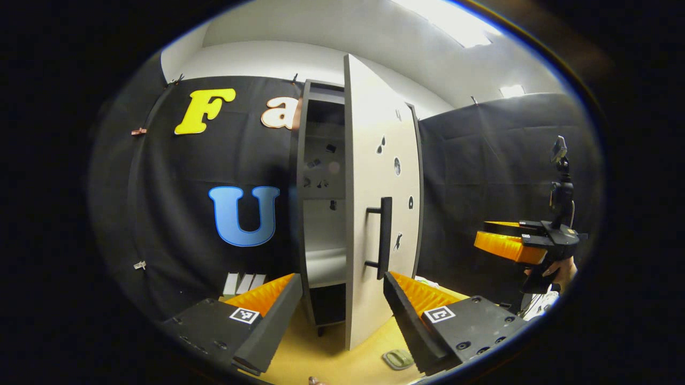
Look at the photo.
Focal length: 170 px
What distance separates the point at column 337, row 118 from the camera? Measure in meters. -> 0.640
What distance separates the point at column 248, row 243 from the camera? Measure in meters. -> 0.677
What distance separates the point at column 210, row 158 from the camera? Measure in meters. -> 0.600
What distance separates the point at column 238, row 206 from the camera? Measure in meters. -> 0.668
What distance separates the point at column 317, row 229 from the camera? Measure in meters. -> 0.693
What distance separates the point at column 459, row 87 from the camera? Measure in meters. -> 1.437
